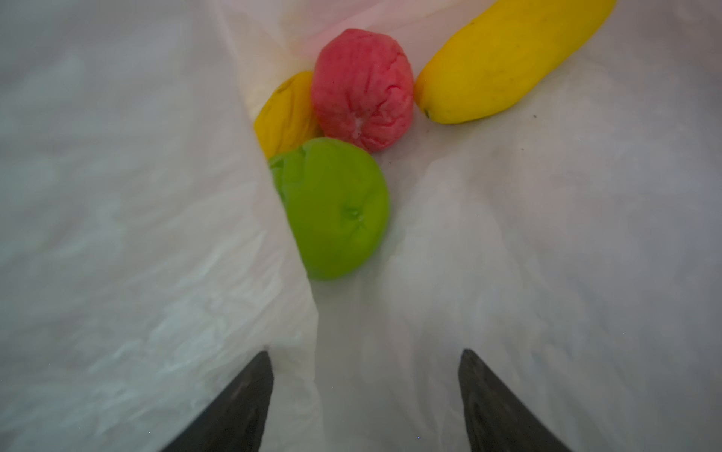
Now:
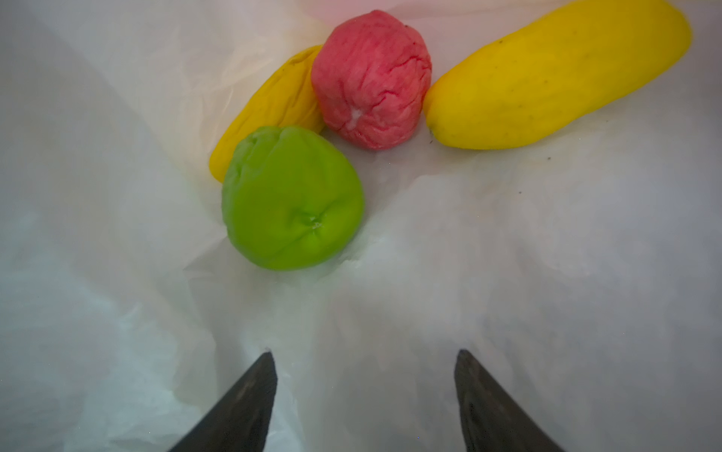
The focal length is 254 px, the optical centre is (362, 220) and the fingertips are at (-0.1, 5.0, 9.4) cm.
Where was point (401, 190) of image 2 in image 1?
[419, 178]
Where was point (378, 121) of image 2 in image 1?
[385, 117]
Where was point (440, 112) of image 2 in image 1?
[434, 92]
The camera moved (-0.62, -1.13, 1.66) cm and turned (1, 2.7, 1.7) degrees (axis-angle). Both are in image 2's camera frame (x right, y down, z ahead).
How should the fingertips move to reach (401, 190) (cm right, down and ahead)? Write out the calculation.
In image 1: (419, 178)
Lens distortion: small, but non-square pixels can throw off triangulation
Depth by eye ~ 16.1 cm
Right of the camera = (x - centre x) * depth / focal length = (401 - 362) * 16.1 / 254 = 2.5 cm
Down from the camera = (y - centre y) * depth / focal length = (190 - 220) * 16.1 / 254 = -1.9 cm
Offset = (right, down, depth) - fingertips = (2.5, -1.9, 16.1) - (-0.1, 5.0, 9.4) = (2.6, -6.9, 6.7) cm
Would closing now pinch that exact spot? no
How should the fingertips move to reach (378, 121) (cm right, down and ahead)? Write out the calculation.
In image 1: (385, 117)
Lens distortion: small
Without the rotation = (385, 117) rotated by (-1, -2.7, -1.7) degrees = (370, 122)
Disparity in x = 370 - 378 = -8 px, too small to triangulate
Depth by eye ~ 14.7 cm
Right of the camera ~ 0.9 cm
Down from the camera ~ -5.4 cm
Offset = (right, down, depth) - fingertips = (0.9, -5.4, 14.7) - (-0.1, 5.0, 9.4) = (1.0, -10.4, 5.3) cm
Would closing now pinch that exact spot? no
